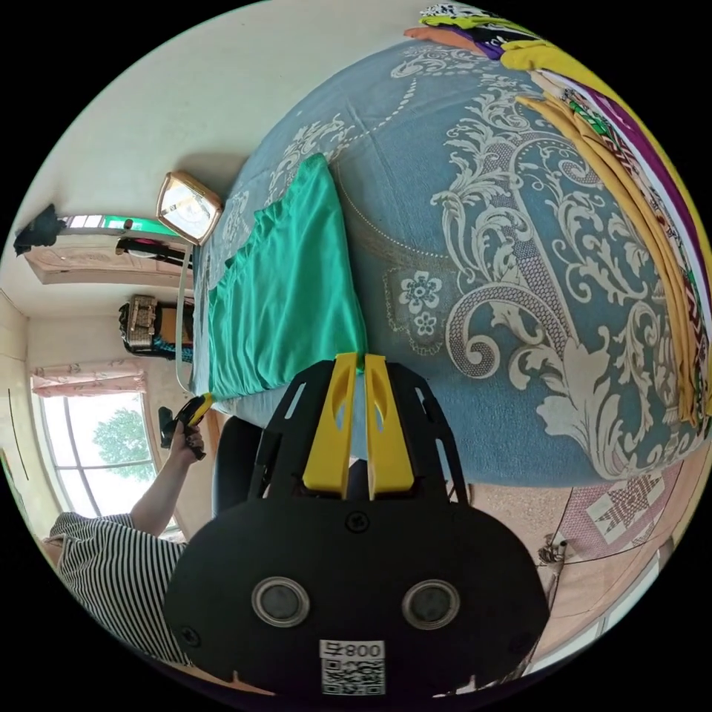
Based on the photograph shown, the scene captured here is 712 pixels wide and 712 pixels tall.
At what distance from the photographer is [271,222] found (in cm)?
40.8

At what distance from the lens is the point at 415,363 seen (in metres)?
0.21

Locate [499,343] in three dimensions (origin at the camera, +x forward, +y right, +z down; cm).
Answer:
(15.6, 12.6, -1.5)

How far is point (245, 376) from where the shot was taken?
42.8 centimetres

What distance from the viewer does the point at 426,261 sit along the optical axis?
0.20m

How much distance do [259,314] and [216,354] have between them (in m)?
0.30

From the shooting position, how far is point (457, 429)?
0.18 metres

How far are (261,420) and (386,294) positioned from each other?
0.42 m

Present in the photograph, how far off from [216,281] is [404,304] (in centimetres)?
93.2

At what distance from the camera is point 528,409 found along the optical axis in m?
0.14

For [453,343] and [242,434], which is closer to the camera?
[453,343]

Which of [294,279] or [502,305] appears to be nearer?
[502,305]

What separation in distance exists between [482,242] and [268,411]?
479mm

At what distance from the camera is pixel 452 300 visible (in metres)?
0.18

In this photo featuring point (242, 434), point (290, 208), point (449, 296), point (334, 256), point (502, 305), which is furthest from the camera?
point (242, 434)

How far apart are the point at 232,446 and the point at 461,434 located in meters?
0.64

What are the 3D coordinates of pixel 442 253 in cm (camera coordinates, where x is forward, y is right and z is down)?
(19.0, 9.1, -11.3)

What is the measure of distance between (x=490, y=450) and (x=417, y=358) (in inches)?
4.55

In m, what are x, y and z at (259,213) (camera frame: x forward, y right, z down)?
(0.426, -0.255, -0.386)

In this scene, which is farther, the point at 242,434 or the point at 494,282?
the point at 242,434

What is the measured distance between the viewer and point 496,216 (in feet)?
0.49

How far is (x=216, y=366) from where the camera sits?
0.56 metres

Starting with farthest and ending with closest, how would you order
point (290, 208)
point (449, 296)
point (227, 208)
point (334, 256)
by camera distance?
point (227, 208) → point (290, 208) → point (334, 256) → point (449, 296)
